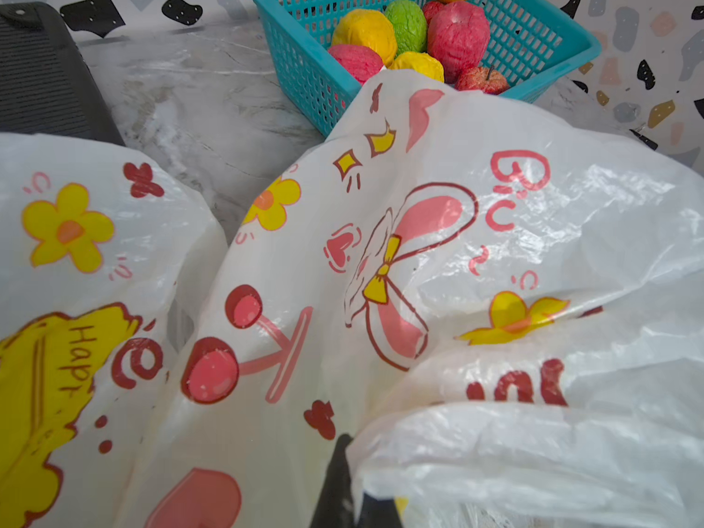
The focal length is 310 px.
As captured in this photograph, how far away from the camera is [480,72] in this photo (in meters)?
0.38

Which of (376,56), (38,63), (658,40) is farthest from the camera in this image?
(658,40)

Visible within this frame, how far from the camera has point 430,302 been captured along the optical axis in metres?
0.10

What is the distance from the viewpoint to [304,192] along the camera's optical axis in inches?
6.77

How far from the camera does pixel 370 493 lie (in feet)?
0.22

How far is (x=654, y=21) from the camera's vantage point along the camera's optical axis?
466mm

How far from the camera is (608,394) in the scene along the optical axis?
3.30 inches

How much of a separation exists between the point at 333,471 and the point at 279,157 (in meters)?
0.30

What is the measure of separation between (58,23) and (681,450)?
439 millimetres

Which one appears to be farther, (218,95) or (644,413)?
(218,95)

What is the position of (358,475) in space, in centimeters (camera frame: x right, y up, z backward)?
(0.2, -4.7, -7.2)

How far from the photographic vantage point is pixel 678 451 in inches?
3.04

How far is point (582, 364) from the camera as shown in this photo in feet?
0.29

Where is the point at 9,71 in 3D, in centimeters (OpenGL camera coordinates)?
(-24.3, 12.9, -23.1)

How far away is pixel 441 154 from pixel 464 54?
0.34 meters

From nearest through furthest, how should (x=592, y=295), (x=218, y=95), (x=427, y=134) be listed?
(x=592, y=295) → (x=427, y=134) → (x=218, y=95)

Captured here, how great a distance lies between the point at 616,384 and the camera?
8.5 centimetres

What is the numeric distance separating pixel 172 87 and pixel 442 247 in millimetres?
366

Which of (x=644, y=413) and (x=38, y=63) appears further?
(x=38, y=63)

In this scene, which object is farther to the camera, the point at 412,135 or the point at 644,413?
the point at 412,135

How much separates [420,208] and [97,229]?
0.15m

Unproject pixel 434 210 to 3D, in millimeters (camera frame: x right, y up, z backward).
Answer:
(29, 17, -108)

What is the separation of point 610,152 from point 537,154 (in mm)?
28
